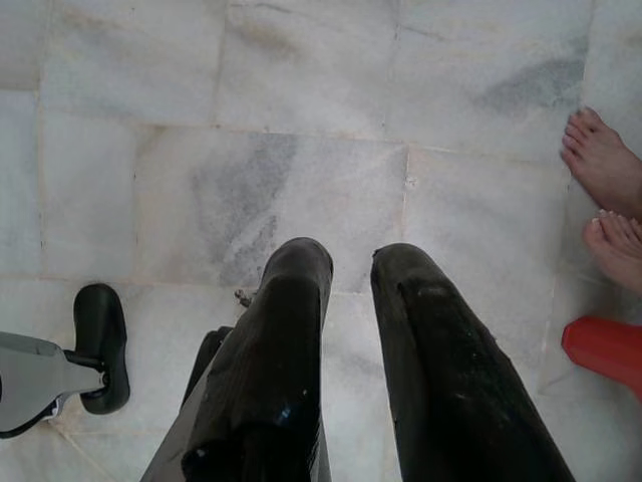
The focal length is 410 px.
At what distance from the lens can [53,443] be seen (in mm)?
618

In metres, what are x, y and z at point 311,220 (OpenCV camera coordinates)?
(-0.012, -0.024, 0.629)

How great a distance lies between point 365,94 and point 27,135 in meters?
0.525

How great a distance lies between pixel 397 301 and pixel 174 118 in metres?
0.632

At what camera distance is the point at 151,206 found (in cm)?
62.2

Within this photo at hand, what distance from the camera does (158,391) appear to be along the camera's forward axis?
2.041ft

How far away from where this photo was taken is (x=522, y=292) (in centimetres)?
64.5

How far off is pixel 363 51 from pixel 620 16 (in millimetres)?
424

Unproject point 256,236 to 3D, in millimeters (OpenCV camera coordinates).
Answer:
(-98, 1, 627)

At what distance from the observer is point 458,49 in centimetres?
64.4

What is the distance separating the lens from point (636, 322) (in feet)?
2.157

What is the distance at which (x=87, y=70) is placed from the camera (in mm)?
623

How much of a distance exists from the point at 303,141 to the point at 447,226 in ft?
0.865

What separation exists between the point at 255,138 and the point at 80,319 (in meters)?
0.375

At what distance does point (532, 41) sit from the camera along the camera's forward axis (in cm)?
64.9

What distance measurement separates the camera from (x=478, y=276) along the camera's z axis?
0.642 m

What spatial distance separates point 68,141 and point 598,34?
2.817 ft

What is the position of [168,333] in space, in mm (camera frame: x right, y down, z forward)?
(-234, 151, 625)
